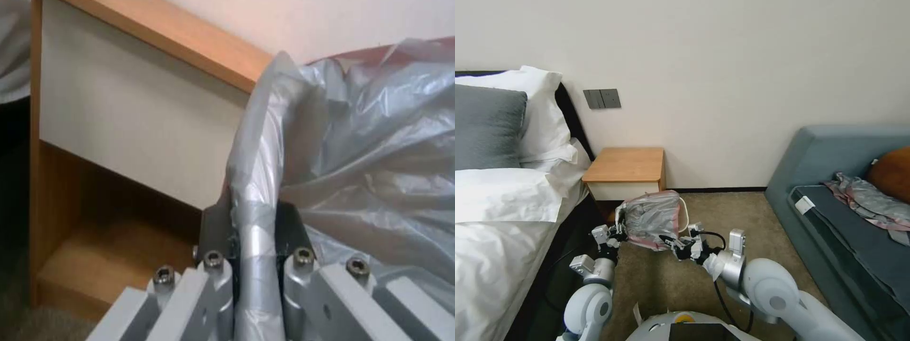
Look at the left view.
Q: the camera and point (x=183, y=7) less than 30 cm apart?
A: no
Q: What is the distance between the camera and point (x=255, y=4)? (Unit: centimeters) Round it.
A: The depth is 61 cm.
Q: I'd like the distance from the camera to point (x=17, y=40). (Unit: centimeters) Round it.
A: I'd say 39 cm.
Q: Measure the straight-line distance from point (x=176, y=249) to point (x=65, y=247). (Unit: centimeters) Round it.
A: Looks like 24 cm.
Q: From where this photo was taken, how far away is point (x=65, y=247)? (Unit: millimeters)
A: Depth: 529 mm.
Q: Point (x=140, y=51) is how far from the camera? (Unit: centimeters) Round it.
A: Its depth is about 33 cm.
